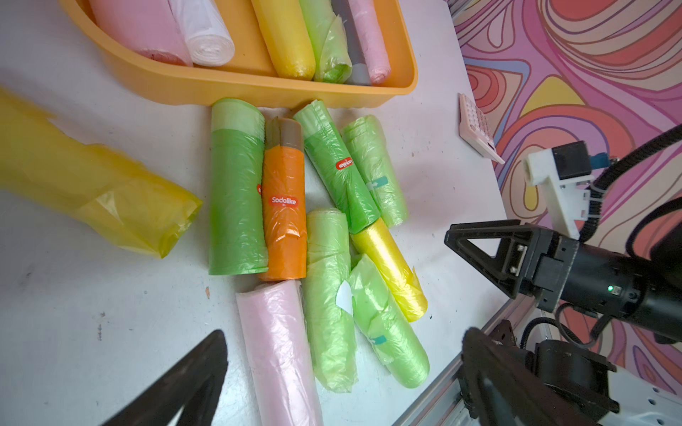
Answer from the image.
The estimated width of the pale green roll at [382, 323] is 4.8 centimetres.
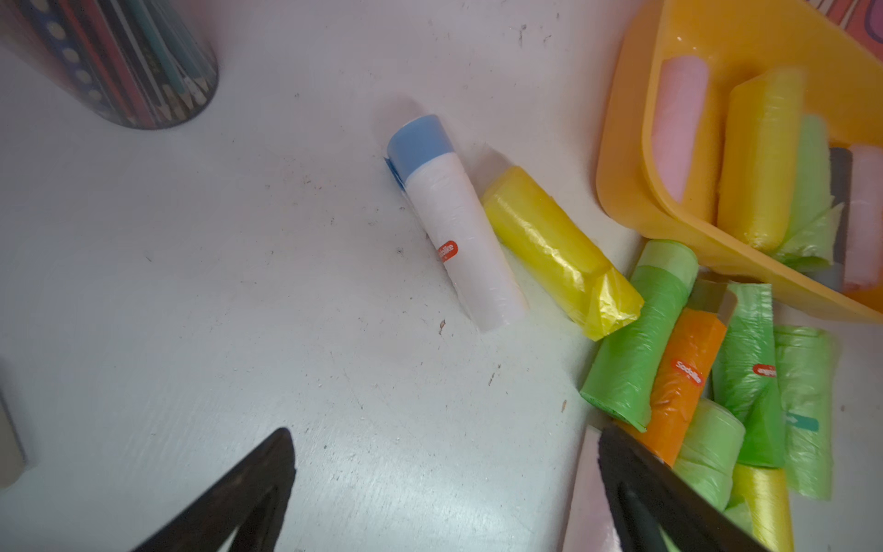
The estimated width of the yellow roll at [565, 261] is 4.5 centimetres.
